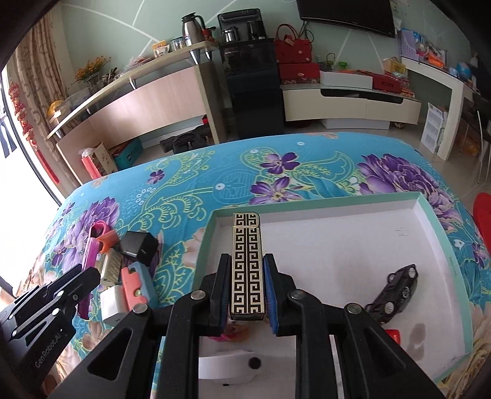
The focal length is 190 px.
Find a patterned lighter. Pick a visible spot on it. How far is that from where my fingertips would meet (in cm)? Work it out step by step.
Where the fingertips would meet: pixel (246, 263), depth ≈ 12.9 cm
Patterned lighter: pixel (248, 305), depth ≈ 9.0 cm
Forward = object depth − fingertip depth = 9.0 − 12.9 = -3.9 cm
Right of the fingertips ≈ 0.1 cm
Down from the fingertips ≈ 1.3 cm
Straight-line distance = √(forward² + right² + down²) = √((-3.9)² + 0.1² + 1.3²) = 4.1 cm
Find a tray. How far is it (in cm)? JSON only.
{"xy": [340, 248], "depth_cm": 18.6}
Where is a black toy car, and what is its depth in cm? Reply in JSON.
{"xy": [394, 297], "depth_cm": 11.2}
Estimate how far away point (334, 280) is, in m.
0.165
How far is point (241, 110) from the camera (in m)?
1.087
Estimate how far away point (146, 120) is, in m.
1.243
